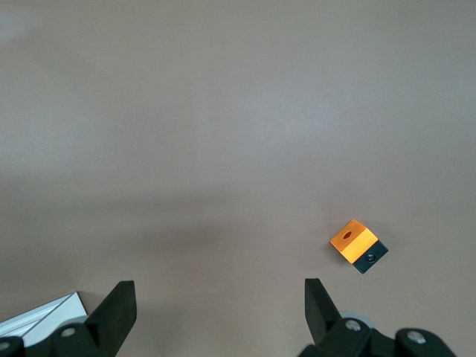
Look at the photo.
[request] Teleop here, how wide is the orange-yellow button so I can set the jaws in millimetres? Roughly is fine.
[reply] About 70 millimetres
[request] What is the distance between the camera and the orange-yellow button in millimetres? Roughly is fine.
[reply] About 555 millimetres
